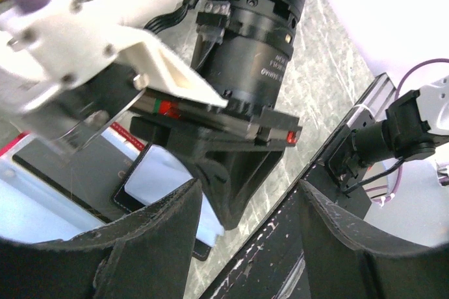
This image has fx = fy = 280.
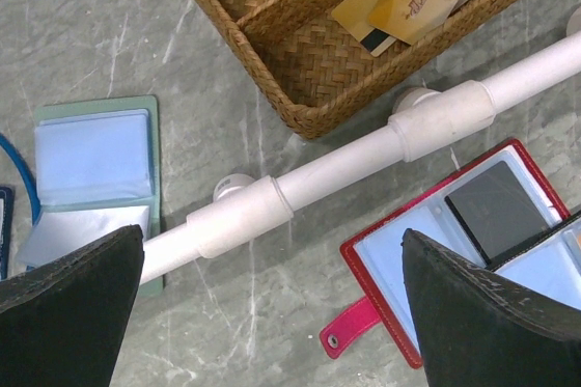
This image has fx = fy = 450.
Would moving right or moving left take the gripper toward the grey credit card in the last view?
right
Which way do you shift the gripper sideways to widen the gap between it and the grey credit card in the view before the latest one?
right
